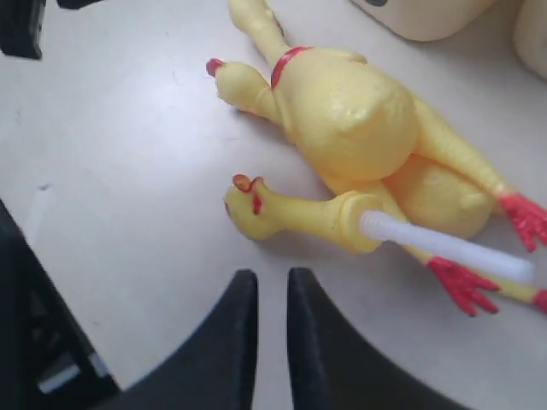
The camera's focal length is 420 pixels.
Input: What's the depth of the point at (458, 172) in this frame in cm? No need to be exact. Leave out the unit.
Output: 28
Input: How far away does the point at (343, 266) sit from the point where this was shot in cm? No need to be exact. Leave out the unit.
Output: 36
Input: In this image, is the point at (458, 213) over 40 cm away from the camera?
Output: No
Input: How far apart, point to point, are the point at (458, 213) and the point at (262, 34) in cm? No need to be exact. Leave out the unit.
Output: 23
Input: Is the distance from the camera to the point at (209, 325) smaller than the distance from the camera to the point at (203, 171)?
Output: Yes
Input: Tell me if the point at (262, 34) is nearer to the camera than 68 cm.
Output: Yes
Input: I want to know how far the point at (203, 171) is from the point at (458, 172). In cm, please. No need to be exact. Leave out the unit.
Output: 24
Input: In the actual world, the point at (414, 243) is how far from the point at (209, 325) in cm? No need to be exact. Leave out the unit.
Output: 18
